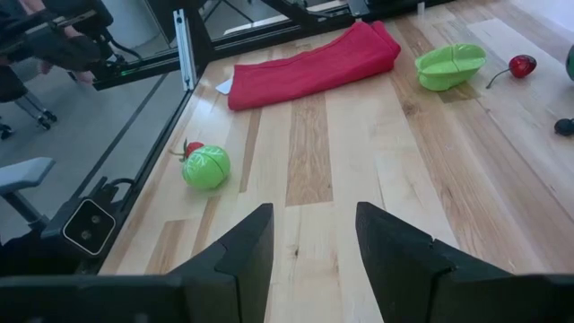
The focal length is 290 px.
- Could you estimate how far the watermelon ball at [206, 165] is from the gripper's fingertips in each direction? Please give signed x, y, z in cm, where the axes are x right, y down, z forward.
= (-9.4, -1.7, 18.9)
